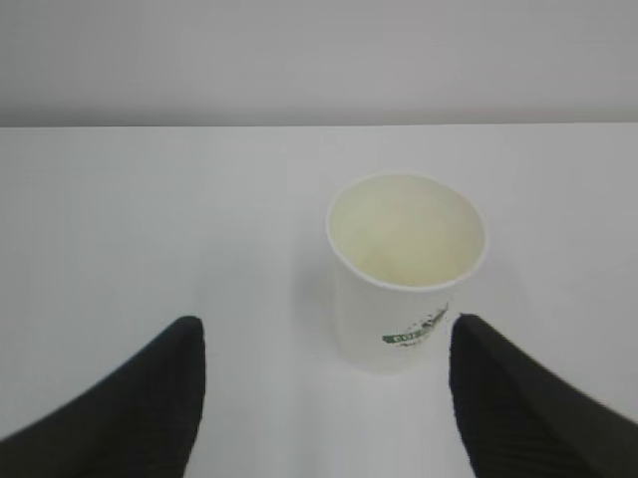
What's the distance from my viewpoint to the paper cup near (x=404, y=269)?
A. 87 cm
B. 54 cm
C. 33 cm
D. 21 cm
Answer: C
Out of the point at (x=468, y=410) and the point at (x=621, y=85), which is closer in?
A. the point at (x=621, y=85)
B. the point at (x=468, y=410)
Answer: B
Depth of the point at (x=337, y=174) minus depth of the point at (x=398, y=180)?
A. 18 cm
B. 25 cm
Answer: A
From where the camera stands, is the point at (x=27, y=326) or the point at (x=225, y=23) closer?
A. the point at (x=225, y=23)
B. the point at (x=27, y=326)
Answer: B
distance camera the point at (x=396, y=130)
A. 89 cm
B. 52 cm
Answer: B
